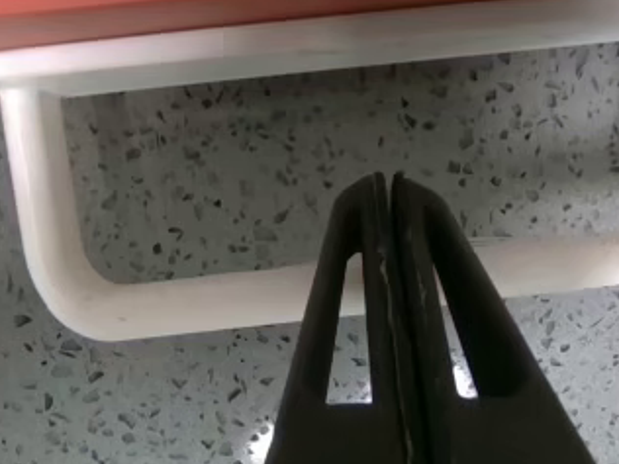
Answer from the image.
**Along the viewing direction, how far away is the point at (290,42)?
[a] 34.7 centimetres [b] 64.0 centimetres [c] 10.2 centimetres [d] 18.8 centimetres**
[c]

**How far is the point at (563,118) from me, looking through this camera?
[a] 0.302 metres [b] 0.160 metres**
[b]

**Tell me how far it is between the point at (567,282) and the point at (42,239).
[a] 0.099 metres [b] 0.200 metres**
[a]

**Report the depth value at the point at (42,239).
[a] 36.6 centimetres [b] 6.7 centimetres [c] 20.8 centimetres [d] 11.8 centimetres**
[d]

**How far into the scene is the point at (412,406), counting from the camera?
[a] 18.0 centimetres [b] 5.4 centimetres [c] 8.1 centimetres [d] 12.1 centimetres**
[c]

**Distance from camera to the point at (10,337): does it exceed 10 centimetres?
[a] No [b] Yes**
[b]

